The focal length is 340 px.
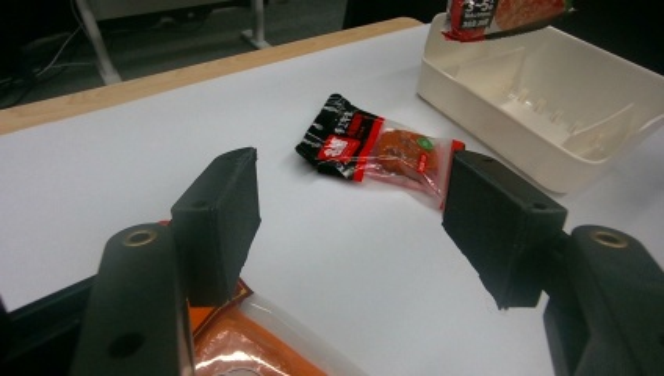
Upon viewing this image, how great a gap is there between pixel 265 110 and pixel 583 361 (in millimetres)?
361

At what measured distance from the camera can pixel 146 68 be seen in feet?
5.283

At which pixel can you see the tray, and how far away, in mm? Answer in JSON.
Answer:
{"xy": [550, 102], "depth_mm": 419}

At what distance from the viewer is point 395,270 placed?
0.258 meters

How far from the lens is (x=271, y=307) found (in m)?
0.227

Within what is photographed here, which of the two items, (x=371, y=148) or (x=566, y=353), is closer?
(x=566, y=353)

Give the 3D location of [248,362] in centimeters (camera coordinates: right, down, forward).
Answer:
(-4.6, 9.6, 18.7)

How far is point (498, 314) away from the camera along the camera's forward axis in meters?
0.243

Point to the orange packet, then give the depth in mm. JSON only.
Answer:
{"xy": [252, 353], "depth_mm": 191}

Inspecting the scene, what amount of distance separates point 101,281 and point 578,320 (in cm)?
8.9

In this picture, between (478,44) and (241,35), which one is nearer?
(478,44)

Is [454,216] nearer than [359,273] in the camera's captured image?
Yes

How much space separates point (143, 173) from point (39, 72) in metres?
1.684

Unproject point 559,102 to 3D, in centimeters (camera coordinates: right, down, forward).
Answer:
(27.7, -10.4, 40.9)

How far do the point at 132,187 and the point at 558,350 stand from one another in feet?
1.002

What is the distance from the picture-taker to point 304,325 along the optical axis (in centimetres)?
22.2

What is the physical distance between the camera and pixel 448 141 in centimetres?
36.0

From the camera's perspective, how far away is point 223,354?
7.42 inches

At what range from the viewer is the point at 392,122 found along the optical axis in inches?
14.77
